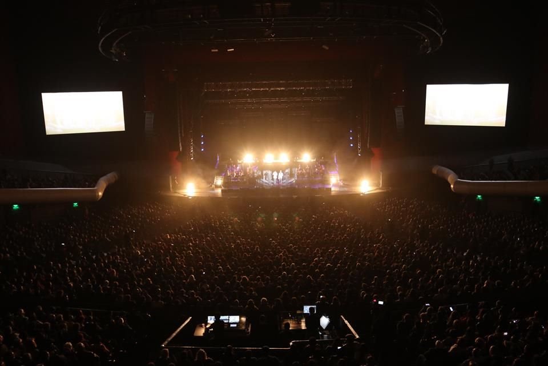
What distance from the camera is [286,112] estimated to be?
30.4 metres

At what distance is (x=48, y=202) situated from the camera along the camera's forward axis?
17.6m

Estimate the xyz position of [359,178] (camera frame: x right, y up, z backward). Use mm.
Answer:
(5353, 269, -25047)

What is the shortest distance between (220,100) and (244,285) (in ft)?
60.8

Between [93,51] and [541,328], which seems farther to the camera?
[93,51]

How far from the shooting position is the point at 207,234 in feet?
43.2

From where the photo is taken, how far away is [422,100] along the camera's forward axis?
77.4ft

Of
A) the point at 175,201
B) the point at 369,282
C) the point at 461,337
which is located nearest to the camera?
the point at 461,337

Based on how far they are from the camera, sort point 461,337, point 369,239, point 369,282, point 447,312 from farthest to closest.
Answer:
point 369,239 → point 369,282 → point 447,312 → point 461,337

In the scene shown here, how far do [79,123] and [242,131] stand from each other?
12.0 meters

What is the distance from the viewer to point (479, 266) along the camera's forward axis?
368 inches

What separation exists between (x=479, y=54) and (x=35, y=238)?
75.5ft

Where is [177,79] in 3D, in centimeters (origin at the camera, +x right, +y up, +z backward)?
(-529, 567, -2195)

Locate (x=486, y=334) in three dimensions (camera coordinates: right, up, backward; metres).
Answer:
(3.54, -2.51, -6.65)

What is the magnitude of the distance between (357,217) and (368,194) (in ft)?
19.9

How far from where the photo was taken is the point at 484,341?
5863 millimetres

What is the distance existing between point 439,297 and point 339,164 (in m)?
22.7

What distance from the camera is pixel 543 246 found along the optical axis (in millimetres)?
10766

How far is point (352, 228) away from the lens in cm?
1340

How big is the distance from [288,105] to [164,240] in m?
17.7

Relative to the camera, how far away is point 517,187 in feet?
51.5
